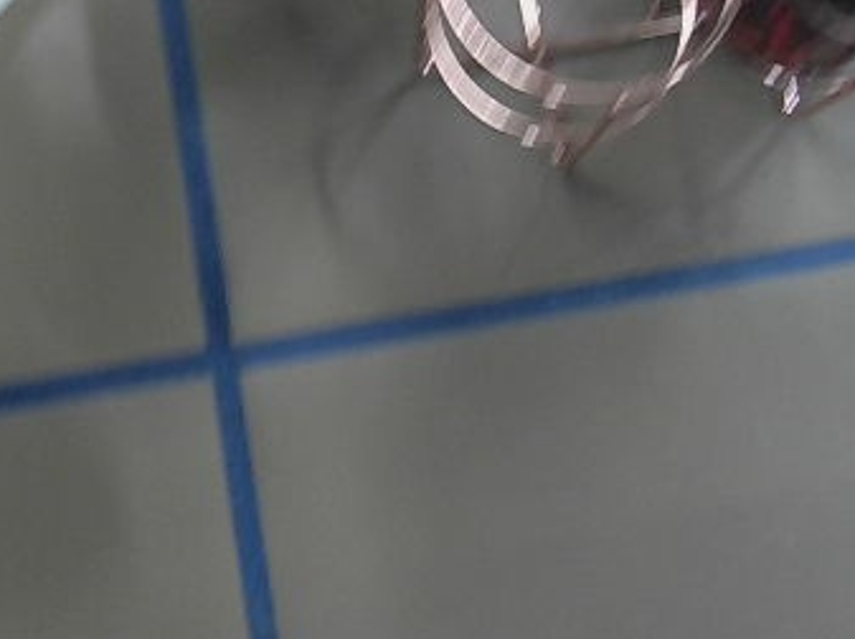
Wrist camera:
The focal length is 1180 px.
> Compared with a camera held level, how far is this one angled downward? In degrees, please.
Approximately 88°
